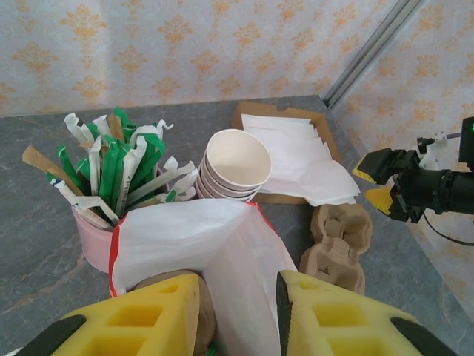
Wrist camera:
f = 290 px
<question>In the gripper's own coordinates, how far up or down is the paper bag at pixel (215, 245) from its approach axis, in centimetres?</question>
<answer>down 12.3 centimetres</answer>
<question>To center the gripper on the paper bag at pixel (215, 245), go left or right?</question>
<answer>left</answer>
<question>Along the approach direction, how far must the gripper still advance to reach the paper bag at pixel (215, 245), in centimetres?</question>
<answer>~17.4 centimetres</answer>
